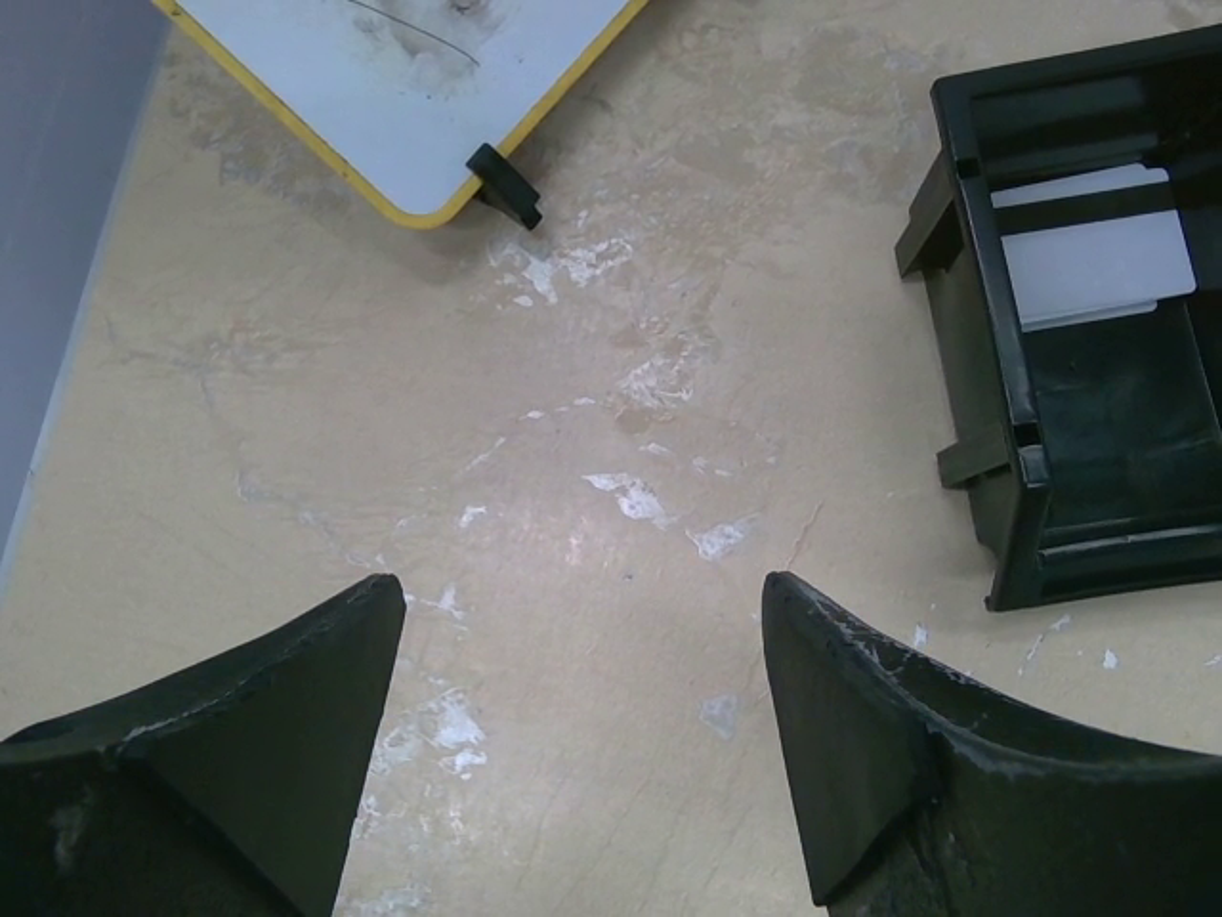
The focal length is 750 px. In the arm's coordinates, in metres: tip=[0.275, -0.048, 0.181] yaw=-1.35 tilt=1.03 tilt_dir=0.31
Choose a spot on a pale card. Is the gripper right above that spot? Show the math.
Pale card: pixel (1089, 249)
Going straight down, the gripper lands at: (650, 598)
Offset right in the picture ≈ 0.180 m
Offset up in the picture ≈ 0.138 m
Picture right, in the arm's axes = (cos(yaw), sin(yaw)) = (cos(-1.35), sin(-1.35)) = (0.219, -0.976)
Picture up, in the arm's axes = (-sin(yaw), cos(yaw)) = (0.976, 0.219)
Move = offset right × picture right + offset up × picture up = 0.180 × (0.219, -0.976) + 0.138 × (0.976, 0.219) = (0.174, -0.145) m
Target = tip + move = (0.275, -0.048) + (0.174, -0.145) = (0.449, -0.193) m
Length of the move = √(0.174² + (-0.145)²) = 0.226 m
Lined up (within 0.02 m)? 0.226 ≥ 0.02, so no
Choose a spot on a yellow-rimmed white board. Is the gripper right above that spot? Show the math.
Yellow-rimmed white board: pixel (384, 75)
Going straight down, the gripper lands at: (650, 598)
Offset right in the picture ≈ -0.101 m
Offset up in the picture ≈ 0.205 m
Picture right, in the arm's axes = (cos(yaw), sin(yaw)) = (cos(-1.35), sin(-1.35)) = (0.219, -0.976)
Picture up, in the arm's axes = (-sin(yaw), cos(yaw)) = (0.976, 0.219)
Move = offset right × picture right + offset up × picture up = -0.101 × (0.219, -0.976) + 0.205 × (0.976, 0.219) = (0.178, 0.143) m
Target = tip + move = (0.275, -0.048) + (0.178, 0.143) = (0.453, 0.095) m
Length of the move = √(0.178² + 0.143²) = 0.228 m
Lined up (within 0.02 m)? 0.228 ≥ 0.02, so no
